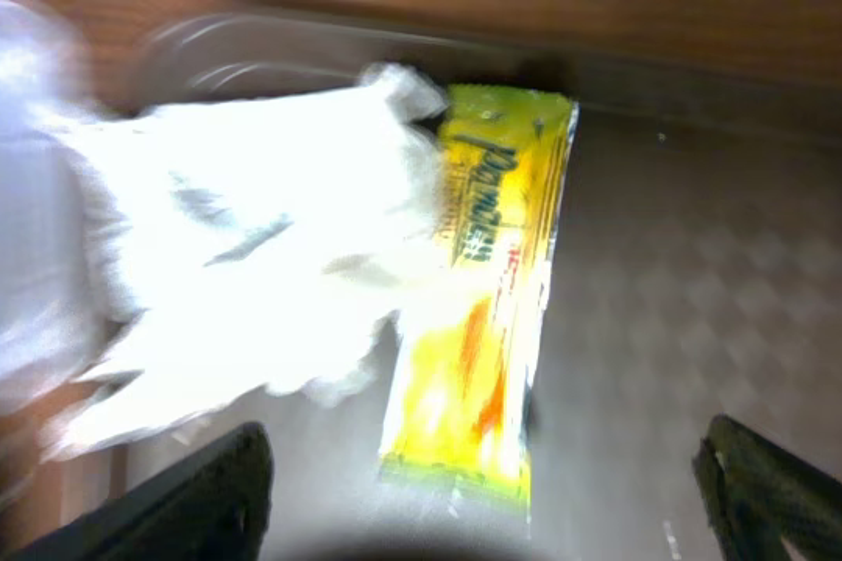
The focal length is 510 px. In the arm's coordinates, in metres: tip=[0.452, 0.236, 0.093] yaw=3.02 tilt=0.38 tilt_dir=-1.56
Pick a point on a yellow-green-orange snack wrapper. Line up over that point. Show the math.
Yellow-green-orange snack wrapper: at (470, 328)
Going straight down, the gripper lands at: (488, 372)
Offset right in the image ≈ -0.006 m
Offset up in the image ≈ 0.014 m
Image right, in the arm's axes = (cos(yaw), sin(yaw)) = (cos(3.02), sin(3.02)) = (-0.993, 0.121)
Image up, in the arm's axes = (-sin(yaw), cos(yaw)) = (-0.121, -0.993)
Move = offset right × image right + offset up × image up = -0.006 × (-0.993, 0.121) + 0.014 × (-0.121, -0.993) = (0.004, -0.015) m
Goal = tip + move = (0.452, 0.236) + (0.004, -0.015) = (0.456, 0.221) m
Distance to move = √(0.004² + (-0.015)²) = 0.016 m
Lined up before moving (within 0.02 m)? 0.016 < 0.02, so yes
